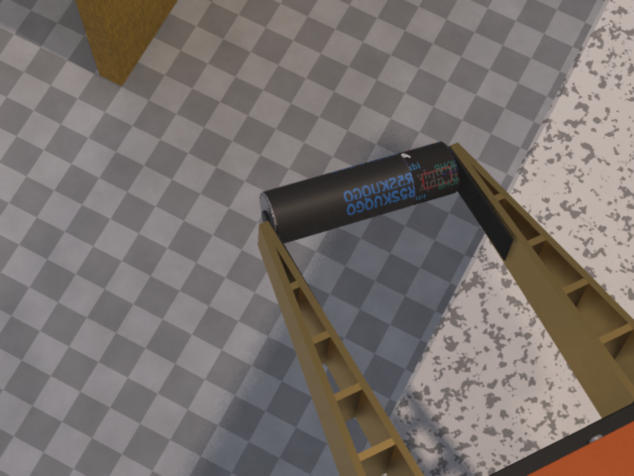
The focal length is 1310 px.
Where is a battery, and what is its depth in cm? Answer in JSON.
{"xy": [361, 191], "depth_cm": 42.7}
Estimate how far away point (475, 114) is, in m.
1.548
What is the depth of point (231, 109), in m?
1.549
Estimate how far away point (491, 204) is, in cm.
42.8
